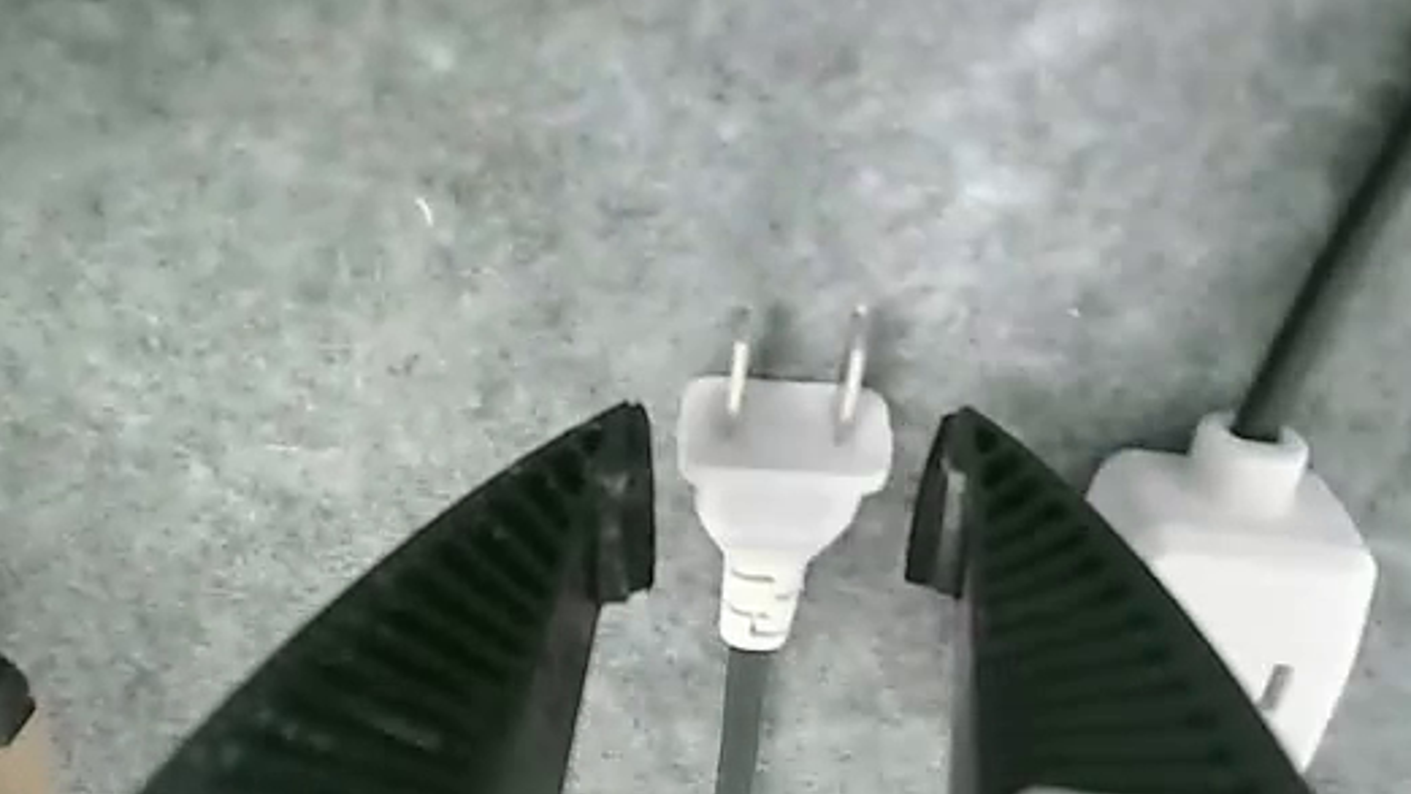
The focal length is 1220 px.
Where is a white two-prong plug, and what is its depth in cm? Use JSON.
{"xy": [781, 456], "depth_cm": 13.8}
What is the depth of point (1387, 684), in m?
0.161
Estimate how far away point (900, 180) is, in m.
0.131
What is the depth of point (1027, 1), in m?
0.120
